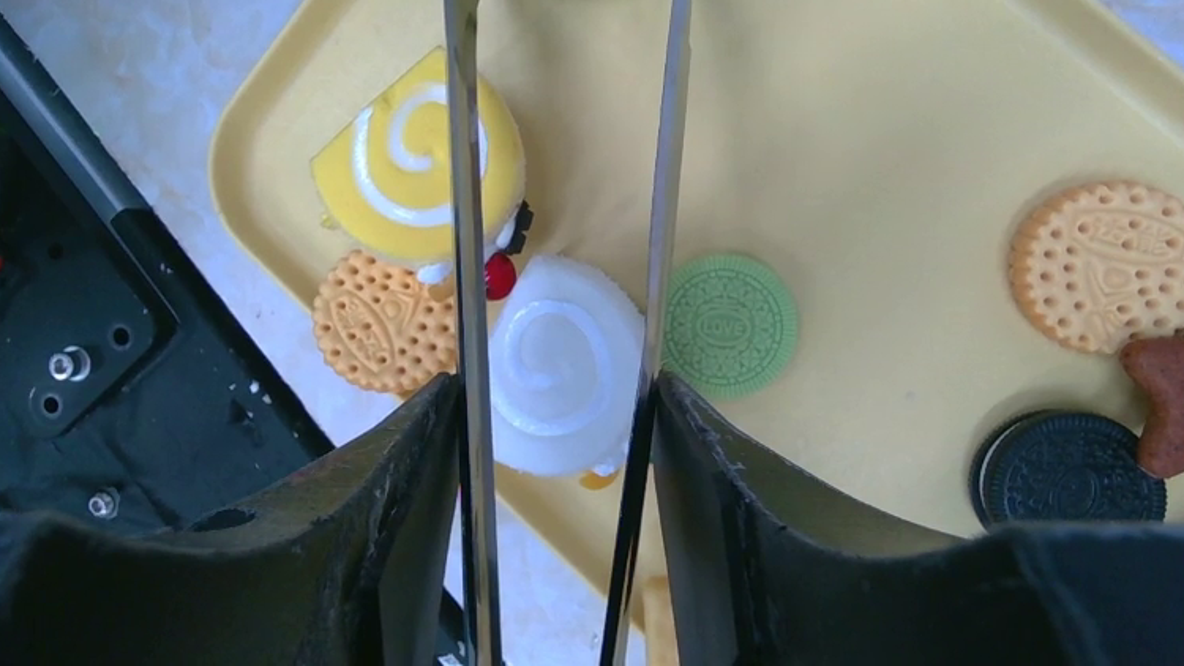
Suppose wrapping paper unrolled sideways across the frame reached the dark round biscuit @ (1056, 472) first and the green disc @ (731, 318) second. Which edge, left or right, did it start at?

right

If the gripper were directly over the green disc @ (731, 318) but should be over the dark round biscuit @ (1056, 472), which way should it shift to correct the error, right or left?

right

Which half of the picture (right or left) would you mask so that the part of the yellow plastic tray @ (922, 86) disappears?

right

